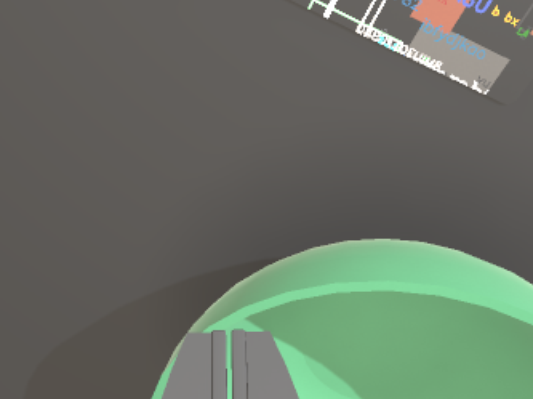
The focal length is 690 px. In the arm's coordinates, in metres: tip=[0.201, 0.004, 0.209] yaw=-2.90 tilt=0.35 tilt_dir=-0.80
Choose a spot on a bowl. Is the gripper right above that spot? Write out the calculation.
Bowl: pixel (432, 391)
Where the gripper would land: (289, 106)
Offset right in the picture ~ 0.058 m
Offset up in the picture ~ -0.110 m
Picture right, in the arm's axes = (cos(yaw), sin(yaw)) = (cos(-2.90), sin(-2.90)) = (-0.971, -0.239)
Picture up, in the arm's axes = (-sin(yaw), cos(yaw)) = (0.239, -0.971)
Move = offset right * picture right + offset up * picture up = 0.058 * (-0.971, -0.239) + (-0.110) * (0.239, -0.971) = (-0.083, 0.093) m
New position = tip + move = (0.201, 0.004) + (-0.083, 0.093) = (0.118, 0.097) m
Distance to move = sqrt((-0.083)**2 + 0.093**2) = 0.125 m
Lined up (within 0.02 m)? 0.125 >= 0.02, so no
